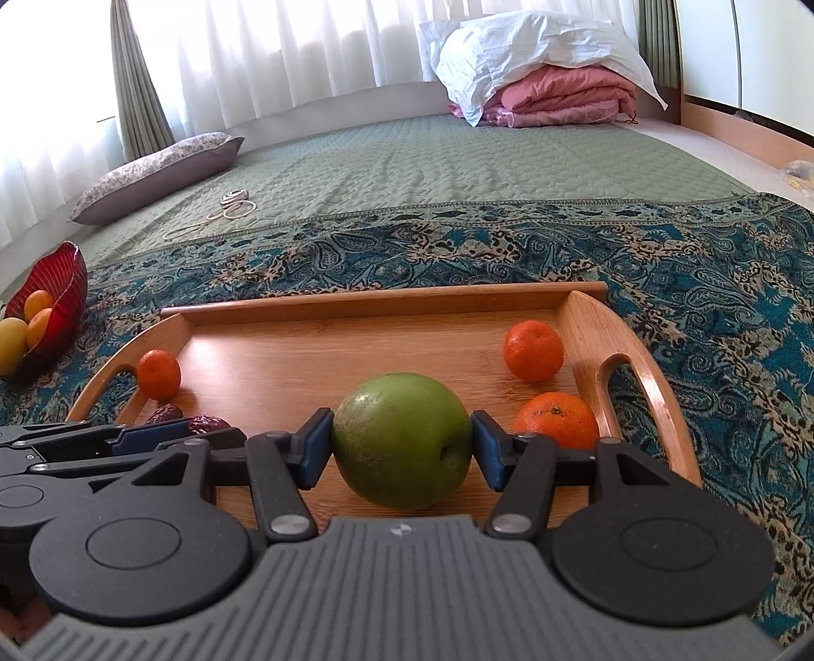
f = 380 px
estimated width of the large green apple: 1.9 inches
